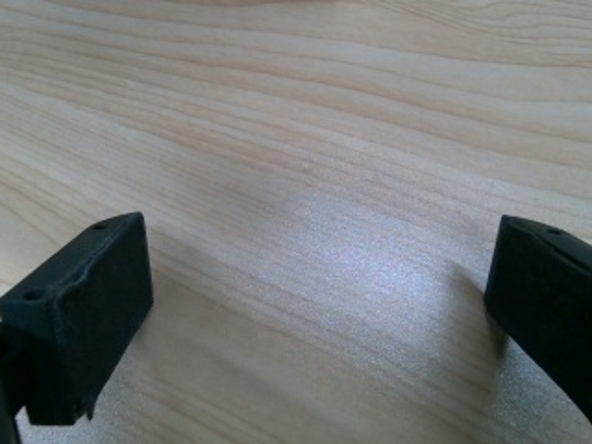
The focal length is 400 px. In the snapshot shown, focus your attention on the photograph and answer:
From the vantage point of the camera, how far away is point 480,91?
0.435 feet

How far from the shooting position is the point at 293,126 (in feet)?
0.408

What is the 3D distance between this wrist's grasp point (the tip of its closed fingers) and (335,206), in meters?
0.012

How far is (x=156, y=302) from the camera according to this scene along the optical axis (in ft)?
0.327

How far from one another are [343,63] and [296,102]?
0.93 inches

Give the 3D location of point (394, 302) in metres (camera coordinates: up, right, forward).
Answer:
(-0.020, 0.025, 0.101)

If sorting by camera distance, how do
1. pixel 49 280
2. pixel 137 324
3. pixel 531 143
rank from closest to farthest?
pixel 49 280, pixel 137 324, pixel 531 143

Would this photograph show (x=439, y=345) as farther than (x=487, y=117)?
No

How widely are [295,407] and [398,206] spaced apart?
2.33 inches

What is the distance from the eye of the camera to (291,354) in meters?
0.095

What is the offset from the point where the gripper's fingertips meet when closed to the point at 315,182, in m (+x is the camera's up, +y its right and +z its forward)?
(0.018, 0.000, 0.003)

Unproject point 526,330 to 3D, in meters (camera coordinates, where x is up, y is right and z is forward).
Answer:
(-0.021, 0.045, 0.079)

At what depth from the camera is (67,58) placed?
0.135m

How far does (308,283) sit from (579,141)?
0.314 ft

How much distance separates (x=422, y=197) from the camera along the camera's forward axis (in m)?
0.115

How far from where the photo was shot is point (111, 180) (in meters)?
0.114

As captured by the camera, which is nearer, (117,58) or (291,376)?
(291,376)

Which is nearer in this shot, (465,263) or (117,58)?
(465,263)

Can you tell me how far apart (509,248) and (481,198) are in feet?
0.114

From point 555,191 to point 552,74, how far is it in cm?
4.7

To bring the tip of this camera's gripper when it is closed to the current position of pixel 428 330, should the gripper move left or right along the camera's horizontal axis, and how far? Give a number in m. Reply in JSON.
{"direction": "right", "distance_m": 0.027}

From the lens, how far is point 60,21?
14.3cm

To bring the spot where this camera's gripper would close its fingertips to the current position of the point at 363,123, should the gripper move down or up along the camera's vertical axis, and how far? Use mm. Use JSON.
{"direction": "up", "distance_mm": 37}

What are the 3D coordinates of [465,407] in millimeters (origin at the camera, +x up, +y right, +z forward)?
(-42, 38, 91)

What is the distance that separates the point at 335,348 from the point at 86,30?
0.452ft

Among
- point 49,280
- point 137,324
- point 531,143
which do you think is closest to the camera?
point 49,280

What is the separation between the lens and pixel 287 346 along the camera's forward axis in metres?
0.096
